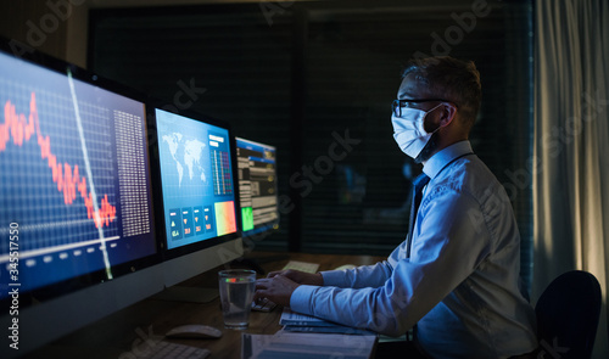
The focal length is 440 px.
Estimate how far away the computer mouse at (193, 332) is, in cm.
92.2
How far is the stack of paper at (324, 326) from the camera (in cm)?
102.8
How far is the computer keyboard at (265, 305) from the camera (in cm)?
117.9
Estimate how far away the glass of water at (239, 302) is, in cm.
102.5
